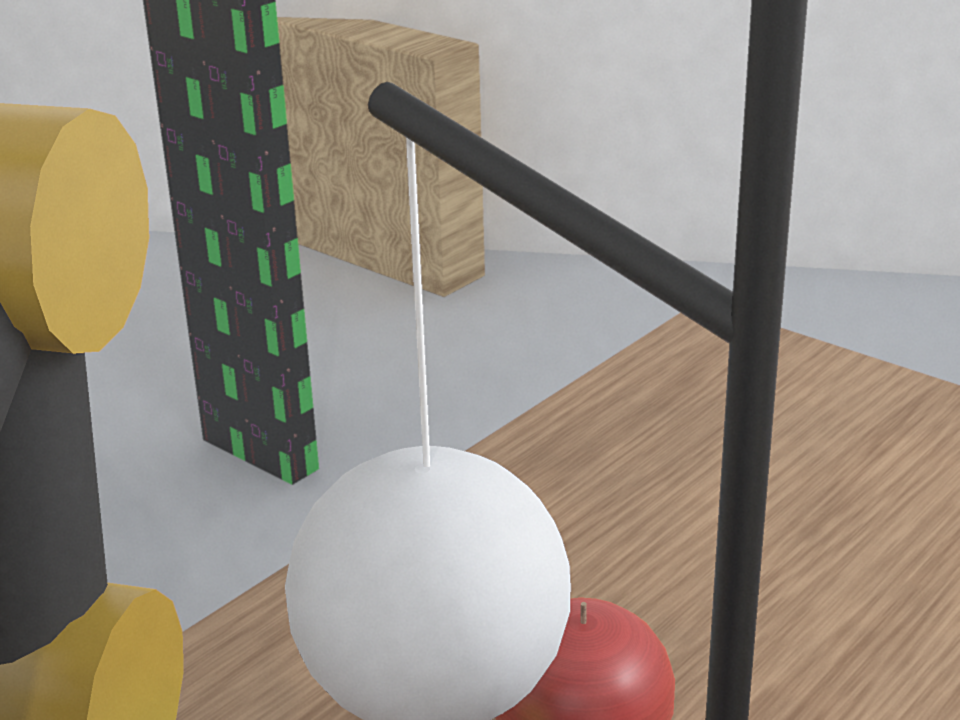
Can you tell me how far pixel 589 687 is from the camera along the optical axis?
0.622 metres

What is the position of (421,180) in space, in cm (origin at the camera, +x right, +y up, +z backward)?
(-10.9, 33.3, -272.0)

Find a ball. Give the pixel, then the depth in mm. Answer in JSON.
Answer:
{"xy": [428, 588], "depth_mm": 311}

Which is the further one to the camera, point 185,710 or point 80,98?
point 80,98

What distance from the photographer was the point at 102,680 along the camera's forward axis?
0.447 meters

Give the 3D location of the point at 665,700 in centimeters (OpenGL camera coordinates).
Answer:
(8.1, -14.8, -63.8)

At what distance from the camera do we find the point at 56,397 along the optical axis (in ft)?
1.406

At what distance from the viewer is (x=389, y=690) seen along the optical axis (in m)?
0.317

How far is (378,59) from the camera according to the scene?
105.16 inches

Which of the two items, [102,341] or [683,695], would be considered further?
[683,695]

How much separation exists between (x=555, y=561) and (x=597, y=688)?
308 mm

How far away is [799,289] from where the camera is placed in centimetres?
280.1

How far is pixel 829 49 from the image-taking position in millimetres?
2674

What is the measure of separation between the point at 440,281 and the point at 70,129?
2.397 meters

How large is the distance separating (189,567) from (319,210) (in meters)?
1.062

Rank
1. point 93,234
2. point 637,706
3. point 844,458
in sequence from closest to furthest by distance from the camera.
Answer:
point 93,234
point 637,706
point 844,458

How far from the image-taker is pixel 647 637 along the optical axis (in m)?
0.646
